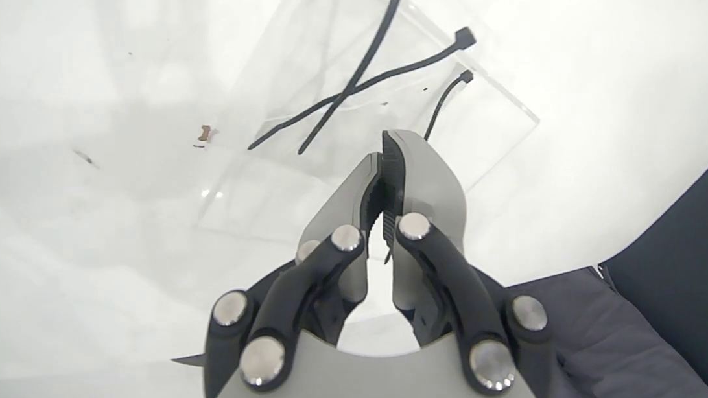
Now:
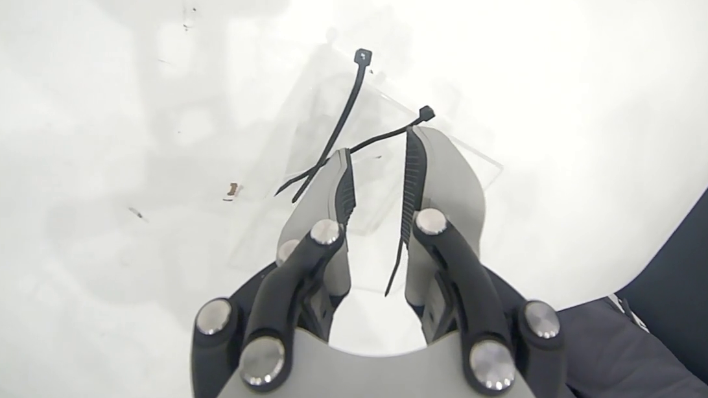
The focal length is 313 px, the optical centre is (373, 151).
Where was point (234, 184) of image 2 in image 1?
[206, 127]
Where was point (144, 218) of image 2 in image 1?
[95, 164]
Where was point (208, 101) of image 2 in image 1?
[168, 14]
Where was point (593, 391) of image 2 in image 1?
[567, 351]
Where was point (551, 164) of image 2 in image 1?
[570, 125]
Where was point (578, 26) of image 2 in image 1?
out of view
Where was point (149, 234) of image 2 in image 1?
[105, 185]
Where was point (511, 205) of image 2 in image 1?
[521, 168]
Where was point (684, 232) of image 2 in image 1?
[679, 206]
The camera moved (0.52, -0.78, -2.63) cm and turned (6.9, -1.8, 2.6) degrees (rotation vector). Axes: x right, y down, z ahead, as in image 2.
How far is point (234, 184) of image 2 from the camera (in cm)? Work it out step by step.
In image 1: (206, 127)
Lens distortion: small
Corrected for the turn = (206, 127) rotated by (-6.9, 1.8, -2.6) degrees = (218, 172)
Shift in x = 218 − 234 = -16 px
Pixels from centre = 218 − 373 = -155 px
Depth = (focal length × move right − pixels from centre × move ahead) ÷ shift = (313 × 0.52 − (-155) × (-2.63)) ÷ (-16) = (162.76 − 407.65) ÷ (-16) = -244.89 ÷ (-16) = 15.3 cm
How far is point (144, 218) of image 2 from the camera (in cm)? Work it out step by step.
In image 1: (95, 164)
Lens distortion: too large to triangulate
Estimated depth ≈ 14.5 cm
